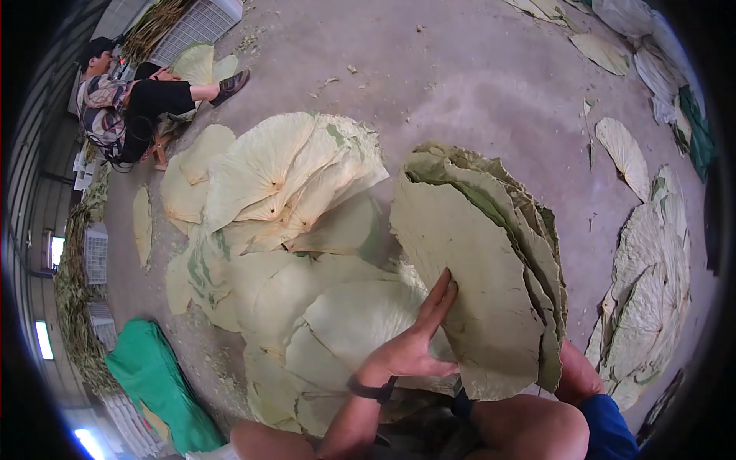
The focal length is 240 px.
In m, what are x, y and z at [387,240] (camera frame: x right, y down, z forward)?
(0.057, 0.054, 0.562)

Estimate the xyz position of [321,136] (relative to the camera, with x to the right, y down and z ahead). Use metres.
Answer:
(-0.111, -0.213, 0.582)

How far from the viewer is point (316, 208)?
1.833ft

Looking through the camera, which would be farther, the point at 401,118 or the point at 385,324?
the point at 401,118

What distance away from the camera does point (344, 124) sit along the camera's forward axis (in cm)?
62.6

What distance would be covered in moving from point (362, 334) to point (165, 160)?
1.330 m

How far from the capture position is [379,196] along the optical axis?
1.909ft

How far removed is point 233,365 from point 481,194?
40.50 inches

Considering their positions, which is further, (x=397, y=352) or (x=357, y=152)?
(x=357, y=152)

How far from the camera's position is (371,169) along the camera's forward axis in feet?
1.902

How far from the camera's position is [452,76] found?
57.4 centimetres

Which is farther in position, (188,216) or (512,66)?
(188,216)

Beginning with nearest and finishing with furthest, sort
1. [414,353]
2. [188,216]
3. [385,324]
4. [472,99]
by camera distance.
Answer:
1. [414,353]
2. [385,324]
3. [472,99]
4. [188,216]

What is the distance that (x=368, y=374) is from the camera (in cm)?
26.7

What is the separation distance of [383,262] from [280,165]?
0.359 m

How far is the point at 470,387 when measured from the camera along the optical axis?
0.631 feet

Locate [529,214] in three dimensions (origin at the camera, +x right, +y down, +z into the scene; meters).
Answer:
(0.146, -0.003, 0.171)

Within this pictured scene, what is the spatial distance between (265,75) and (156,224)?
3.478ft

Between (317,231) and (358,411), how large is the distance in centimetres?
47.7

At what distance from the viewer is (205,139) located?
84.5 cm

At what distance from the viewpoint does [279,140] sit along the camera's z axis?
61.3 cm

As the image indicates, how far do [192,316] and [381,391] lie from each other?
1006mm

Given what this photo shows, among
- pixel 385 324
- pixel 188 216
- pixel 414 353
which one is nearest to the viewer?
pixel 414 353
